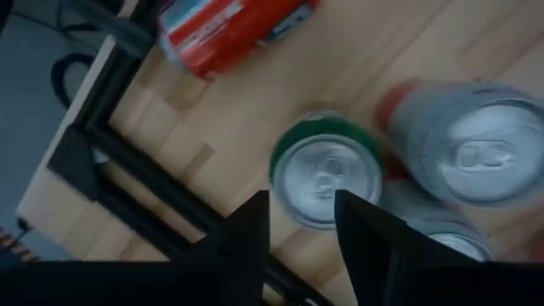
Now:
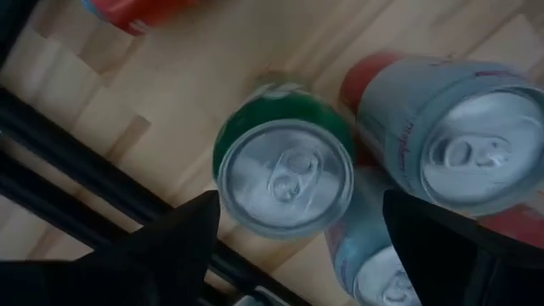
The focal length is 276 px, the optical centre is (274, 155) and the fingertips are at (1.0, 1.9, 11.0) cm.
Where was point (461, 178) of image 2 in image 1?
[475, 178]
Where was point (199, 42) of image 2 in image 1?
[255, 83]
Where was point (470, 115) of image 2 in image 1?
[474, 124]
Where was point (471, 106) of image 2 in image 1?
[474, 117]
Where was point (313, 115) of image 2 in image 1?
[344, 130]
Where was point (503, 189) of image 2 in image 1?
[520, 187]
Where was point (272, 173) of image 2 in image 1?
[315, 175]
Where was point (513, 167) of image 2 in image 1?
[523, 167]
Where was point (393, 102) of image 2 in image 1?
[413, 119]
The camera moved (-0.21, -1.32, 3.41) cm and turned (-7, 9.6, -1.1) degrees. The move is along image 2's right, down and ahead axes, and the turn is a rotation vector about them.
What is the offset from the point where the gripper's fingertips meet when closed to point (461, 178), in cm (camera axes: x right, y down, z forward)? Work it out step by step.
Match in image 1: (475, 178)
Lens distortion: small
Without the rotation = (475, 178) rotated by (7, -9.6, 1.1) degrees = (411, 147)
Shift in x = 411 - 461 = -50 px
Pixels from centre = 411 - 274 = 137 px
Depth = (focal length · move right - pixels from centre · move ahead) / shift = (276 · (-0.21) - 137 · 3.41) / (-50) = (-57.96 - 467.17) / (-50) = -525.13 / (-50) = 10.5 cm
Right of the camera = (x - centre x) · depth / focal length = (461 - 274) · 10.5 / 276 = 7.1 cm
Down from the camera = (y - centre y) · depth / focal length = (178 - 155) · 10.5 / 276 = 0.9 cm
From the fingertips = (right, down, depth) - fingertips = (7.1, 0.9, 10.5) - (1.0, 1.9, 11.0) = (6.1, -1.0, -0.5) cm
Is that point where the fingertips would close? no
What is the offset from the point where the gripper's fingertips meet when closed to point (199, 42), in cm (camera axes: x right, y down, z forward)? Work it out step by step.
Match in image 1: (255, 83)
Lens distortion: small
Without the rotation = (255, 83) rotated by (7, -9.6, 1.1) degrees = (208, 42)
Shift in x = 208 - 199 = 9 px, too small to triangulate
Depth by eye ≈ 19.6 cm
Right of the camera = (x - centre x) · depth / focal length = (199 - 274) · 19.6 / 276 = -5.3 cm
Down from the camera = (y - centre y) · depth / focal length = (42 - 155) · 19.6 / 276 = -8.0 cm
From the fingertips = (right, down, depth) - fingertips = (-5.3, -8.0, 19.6) - (1.0, 1.9, 11.0) = (-6.3, -9.9, 8.6) cm
Is that point where the fingertips would close? no
